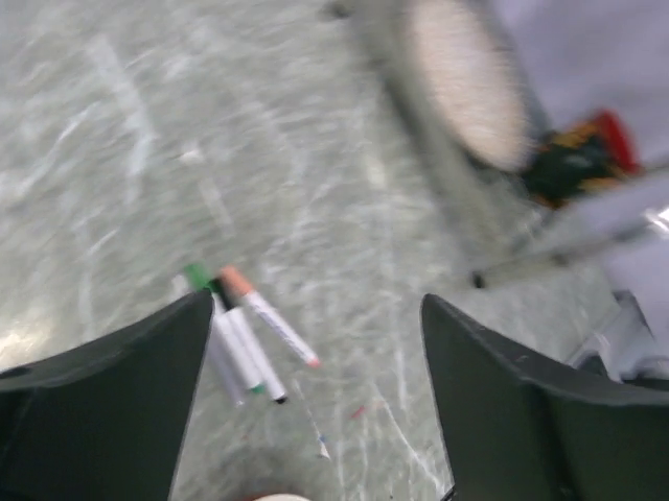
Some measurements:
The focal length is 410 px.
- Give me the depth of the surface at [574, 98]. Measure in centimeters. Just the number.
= 69
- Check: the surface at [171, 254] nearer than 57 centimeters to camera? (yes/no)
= yes
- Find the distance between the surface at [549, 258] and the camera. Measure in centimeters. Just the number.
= 45
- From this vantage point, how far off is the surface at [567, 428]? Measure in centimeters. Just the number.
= 7
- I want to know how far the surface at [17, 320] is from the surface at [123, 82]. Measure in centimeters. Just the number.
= 21
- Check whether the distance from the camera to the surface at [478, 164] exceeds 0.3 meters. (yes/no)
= yes
